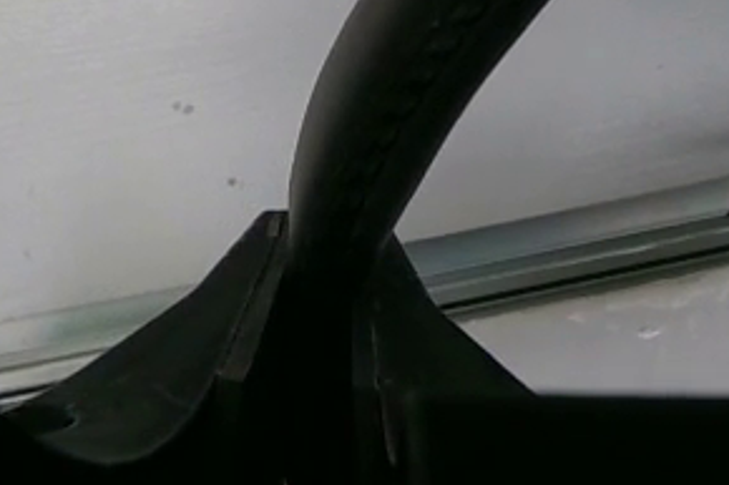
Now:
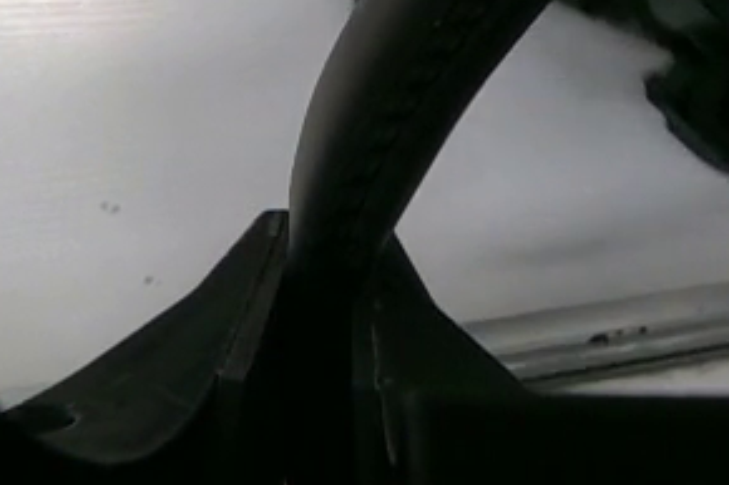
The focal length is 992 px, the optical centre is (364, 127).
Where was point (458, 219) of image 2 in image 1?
[569, 93]
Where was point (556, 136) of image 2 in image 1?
out of view
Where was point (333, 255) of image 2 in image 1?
on the gripper
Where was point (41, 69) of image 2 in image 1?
out of view
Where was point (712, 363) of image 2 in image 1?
out of view
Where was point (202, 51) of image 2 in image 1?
out of view
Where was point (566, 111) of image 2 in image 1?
out of view
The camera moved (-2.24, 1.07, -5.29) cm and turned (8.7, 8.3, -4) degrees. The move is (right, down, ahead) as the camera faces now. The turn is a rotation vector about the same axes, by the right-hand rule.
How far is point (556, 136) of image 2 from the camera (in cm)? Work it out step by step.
Same point in image 1: out of view, so can't triangulate
Estimated depth: about 52.5 cm
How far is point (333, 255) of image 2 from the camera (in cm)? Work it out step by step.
Same point in image 1: it moves with the camera, so can't triangulate
Estimated depth: about 11.1 cm
